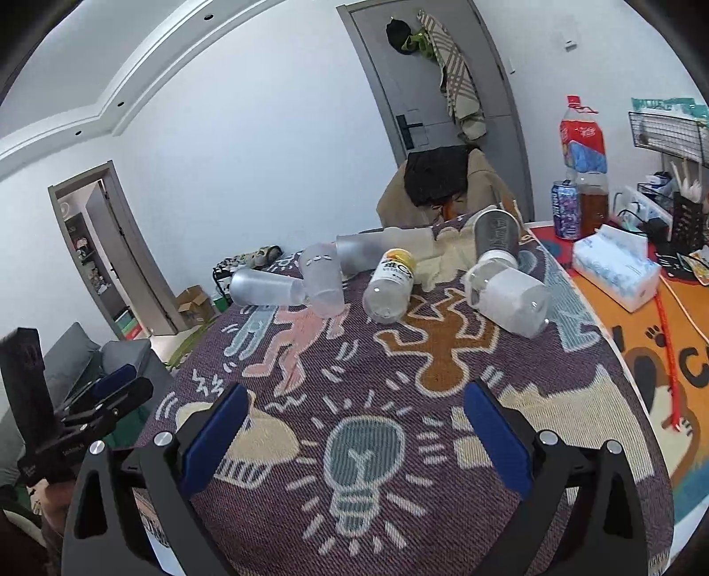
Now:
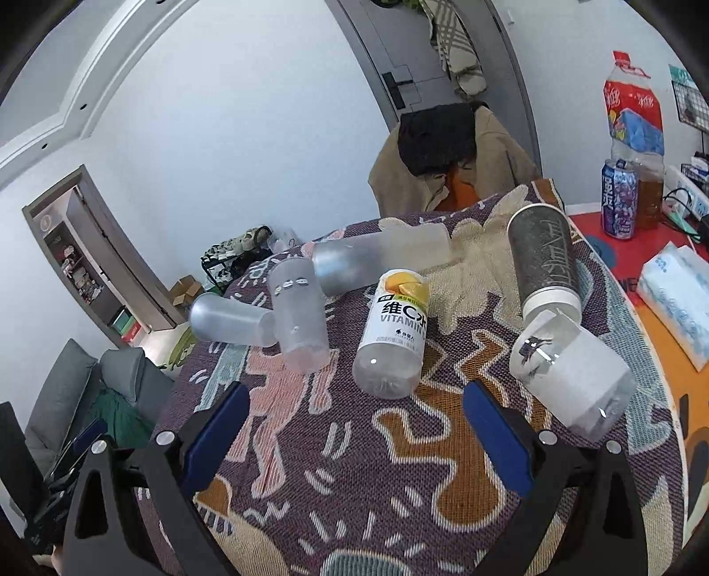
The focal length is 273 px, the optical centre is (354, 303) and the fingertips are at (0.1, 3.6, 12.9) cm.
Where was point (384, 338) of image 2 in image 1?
[385, 277]
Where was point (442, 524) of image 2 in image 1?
[423, 392]
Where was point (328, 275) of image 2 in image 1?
[346, 257]
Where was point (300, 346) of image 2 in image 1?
[325, 292]
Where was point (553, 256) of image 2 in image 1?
[496, 235]
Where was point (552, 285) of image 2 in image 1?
[494, 249]
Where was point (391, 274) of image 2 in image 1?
[391, 250]
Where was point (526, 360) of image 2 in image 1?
[471, 283]
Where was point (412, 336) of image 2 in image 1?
[403, 279]
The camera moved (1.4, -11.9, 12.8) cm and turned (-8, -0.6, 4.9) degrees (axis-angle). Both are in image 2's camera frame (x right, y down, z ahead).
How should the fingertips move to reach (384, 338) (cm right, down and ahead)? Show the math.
In image 1: (385, 277)
Lens distortion: small
With the camera's turn undone = (385, 277) rotated by (8, 0.6, -4.9) degrees = (385, 235)
Parallax in y = 235 - 338 = -103 px
Pixels from centre = 235 - 303 = -68 px
Depth = (focal length × move down - pixels from centre × move ahead) / parallax = (273 × (-11.9) - (-68) × 12.8) / (-103) = (-3248.7 - (-870.4)) / (-103) = -2378.3 / (-103) = 23.1 cm
Right of the camera = (x - centre x) × depth / focal length = (384 - 354) × 23.1 / 273 = 2.5 cm
Down from the camera = (y - centre y) × depth / focal length = (338 - 303) × 23.1 / 273 = 3.0 cm
From the fingertips = (right, down, depth) - fingertips = (2.5, 3.0, 23.1) - (0.1, 3.6, 12.9) = (2.4, -0.6, 10.2) cm
Between the fingers? no
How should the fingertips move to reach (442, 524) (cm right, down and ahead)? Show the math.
In image 1: (423, 392)
Lens distortion: too large to triangulate
Depth ≈ 14.7 cm
Right of the camera ≈ 6.6 cm
Down from the camera ≈ 16.7 cm
From the fingertips = (right, down, depth) - fingertips = (6.6, 16.7, 14.7) - (0.1, 3.6, 12.9) = (6.5, 13.1, 1.8) cm
Between the fingers? no
